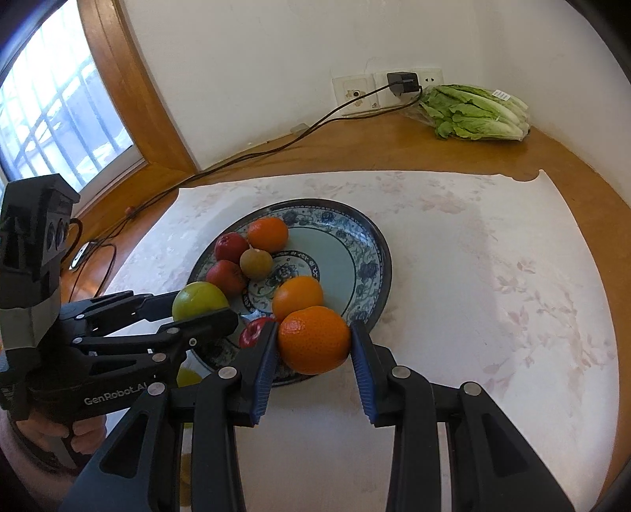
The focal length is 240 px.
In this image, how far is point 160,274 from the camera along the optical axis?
0.840 ft

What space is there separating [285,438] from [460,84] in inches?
28.29

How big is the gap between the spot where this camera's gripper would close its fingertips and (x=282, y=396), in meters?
0.054

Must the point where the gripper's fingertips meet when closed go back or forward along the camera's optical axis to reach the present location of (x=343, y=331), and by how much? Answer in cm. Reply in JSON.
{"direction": "back", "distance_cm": 2.0}

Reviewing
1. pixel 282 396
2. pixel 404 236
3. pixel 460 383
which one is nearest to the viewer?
pixel 460 383

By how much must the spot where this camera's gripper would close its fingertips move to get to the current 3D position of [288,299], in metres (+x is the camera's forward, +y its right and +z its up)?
(0.020, -0.018, 0.017)

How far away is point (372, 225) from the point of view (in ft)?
0.617

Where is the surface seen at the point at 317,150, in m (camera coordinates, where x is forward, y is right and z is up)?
(0.368, 0.002, 0.194)

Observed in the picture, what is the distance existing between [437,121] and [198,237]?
0.407 meters

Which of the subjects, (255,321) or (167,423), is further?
(255,321)

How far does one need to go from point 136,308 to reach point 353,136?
39.7 cm

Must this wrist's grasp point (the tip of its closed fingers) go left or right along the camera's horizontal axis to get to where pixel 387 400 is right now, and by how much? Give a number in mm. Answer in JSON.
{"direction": "right", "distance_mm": 22}

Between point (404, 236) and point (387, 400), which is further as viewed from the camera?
point (404, 236)

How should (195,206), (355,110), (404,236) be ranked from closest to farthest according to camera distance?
(404,236), (195,206), (355,110)

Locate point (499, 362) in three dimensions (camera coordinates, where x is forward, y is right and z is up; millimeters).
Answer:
(113, 116, -60)

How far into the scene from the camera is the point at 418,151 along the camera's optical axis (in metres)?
0.298

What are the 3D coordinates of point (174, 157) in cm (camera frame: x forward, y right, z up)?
(41.7, -30.2, 23.6)

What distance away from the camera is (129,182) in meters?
0.418

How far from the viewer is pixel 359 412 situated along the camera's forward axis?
0.408 ft

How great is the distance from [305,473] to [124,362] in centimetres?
11.6

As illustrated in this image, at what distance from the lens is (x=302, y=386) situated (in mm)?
143

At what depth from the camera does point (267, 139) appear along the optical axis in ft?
1.506

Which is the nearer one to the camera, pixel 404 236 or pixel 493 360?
pixel 493 360

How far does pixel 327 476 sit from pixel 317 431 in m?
0.031

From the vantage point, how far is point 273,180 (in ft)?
1.088

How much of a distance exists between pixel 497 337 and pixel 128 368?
8.11 inches

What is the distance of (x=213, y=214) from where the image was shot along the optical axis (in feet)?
1.016
